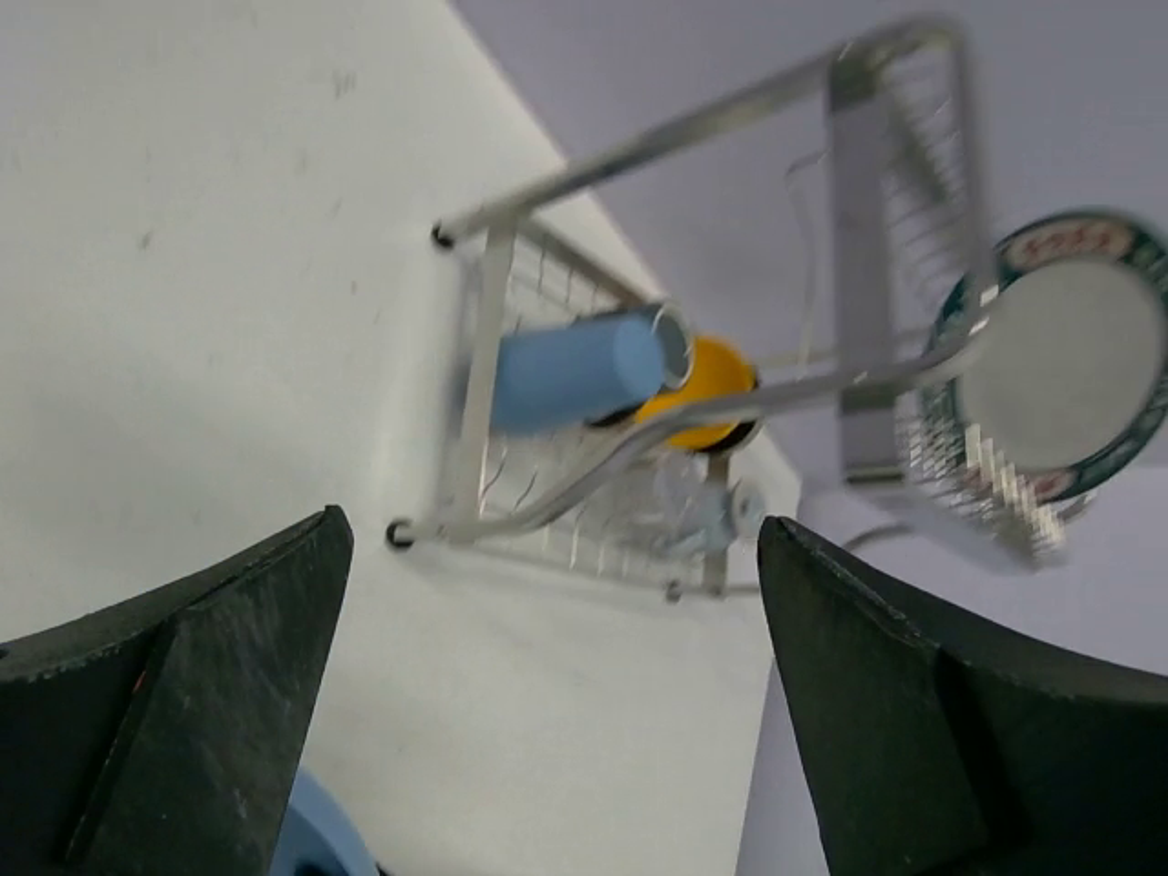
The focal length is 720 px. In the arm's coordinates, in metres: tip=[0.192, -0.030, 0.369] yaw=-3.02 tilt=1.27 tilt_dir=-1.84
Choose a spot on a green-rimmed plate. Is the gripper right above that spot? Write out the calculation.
Green-rimmed plate: at (1072, 360)
Where the gripper would land: (43, 556)
Error right in the picture ≈ 0.422 m
Error up in the picture ≈ 0.132 m
Picture right, in the arm's axes = (cos(yaw), sin(yaw)) = (cos(-3.02), sin(-3.02)) = (-0.993, -0.121)
Picture up, in the arm's axes = (-sin(yaw), cos(yaw)) = (0.121, -0.993)
Move = error right × picture right + error up × picture up = 0.422 × (-0.993, -0.121) + 0.132 × (0.121, -0.993) = (-0.403, -0.182) m
New position = tip + move = (0.192, -0.030) + (-0.403, -0.182) = (-0.211, -0.212) m
Length of the move = √((-0.403)² + (-0.182)²) = 0.442 m
Lined up (within 0.02 m)? 0.442 ≥ 0.02, so no
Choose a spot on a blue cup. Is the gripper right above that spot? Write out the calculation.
Blue cup: at (577, 373)
Where the gripper would land: (43, 556)
Error right in the picture ≈ 0.264 m
Error up in the picture ≈ 0.137 m
Picture right, in the arm's axes = (cos(yaw), sin(yaw)) = (cos(-3.02), sin(-3.02)) = (-0.993, -0.121)
Picture up, in the arm's axes = (-sin(yaw), cos(yaw)) = (0.121, -0.993)
Move = error right × picture right + error up × picture up = 0.264 × (-0.993, -0.121) + 0.137 × (0.121, -0.993) = (-0.246, -0.168) m
New position = tip + move = (0.192, -0.030) + (-0.246, -0.168) = (-0.054, -0.198) m
Length of the move = √((-0.246)² + (-0.168)²) = 0.298 m
Lined up (within 0.02 m)? 0.298 ≥ 0.02, so no
